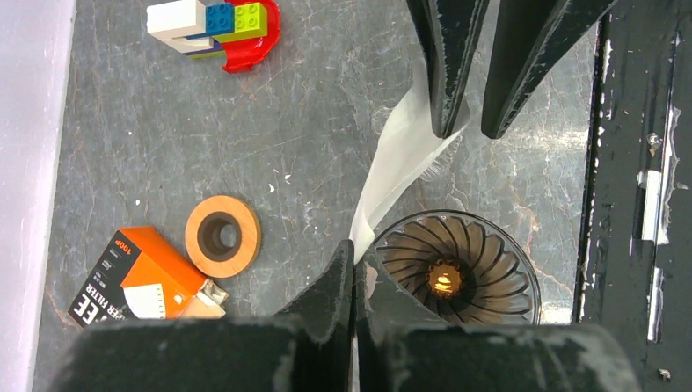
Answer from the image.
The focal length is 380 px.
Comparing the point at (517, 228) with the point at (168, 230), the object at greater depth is the point at (168, 230).
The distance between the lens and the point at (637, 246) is 0.365 m.
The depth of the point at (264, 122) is 0.485 m.
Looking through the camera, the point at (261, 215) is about 0.480 m away.
